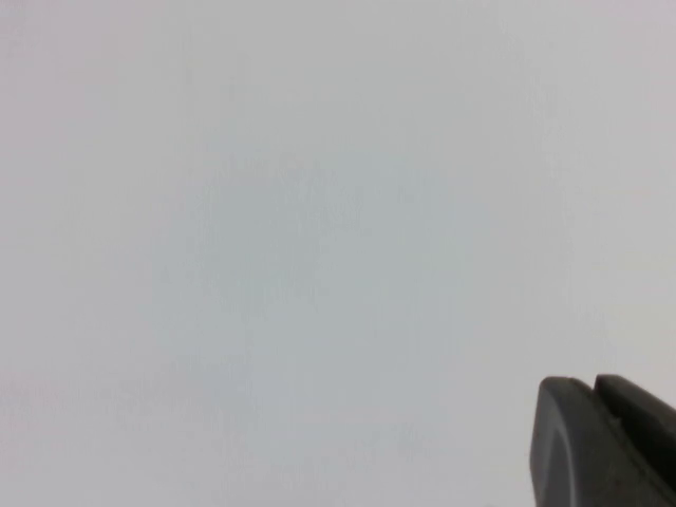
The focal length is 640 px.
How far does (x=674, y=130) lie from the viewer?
0.39 m

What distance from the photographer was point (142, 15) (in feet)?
1.28

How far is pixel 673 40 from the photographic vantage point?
38.5cm

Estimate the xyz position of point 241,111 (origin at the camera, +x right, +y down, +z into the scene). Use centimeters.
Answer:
(-5.8, -9.4, 39.7)

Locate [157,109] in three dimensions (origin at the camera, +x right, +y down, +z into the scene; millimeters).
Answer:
(-109, -95, 397)

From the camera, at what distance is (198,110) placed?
15.63 inches

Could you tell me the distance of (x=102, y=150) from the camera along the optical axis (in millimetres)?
400

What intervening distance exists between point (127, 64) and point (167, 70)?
25 millimetres

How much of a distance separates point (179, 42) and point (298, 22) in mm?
74

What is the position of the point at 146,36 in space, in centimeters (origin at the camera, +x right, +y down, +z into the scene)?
(-11.5, -13.8, 39.2)

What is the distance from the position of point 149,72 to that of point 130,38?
0.075ft

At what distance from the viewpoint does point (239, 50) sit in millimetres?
393

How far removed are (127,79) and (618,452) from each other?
37.8 centimetres

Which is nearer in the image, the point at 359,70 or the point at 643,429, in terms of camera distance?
the point at 643,429

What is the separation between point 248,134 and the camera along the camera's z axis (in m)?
0.40

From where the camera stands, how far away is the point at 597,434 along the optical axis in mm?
88

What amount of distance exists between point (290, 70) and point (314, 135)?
0.137ft

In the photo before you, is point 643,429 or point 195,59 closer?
point 643,429

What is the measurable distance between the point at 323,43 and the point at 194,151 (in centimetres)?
10.4

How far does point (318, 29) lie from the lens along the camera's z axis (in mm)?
391
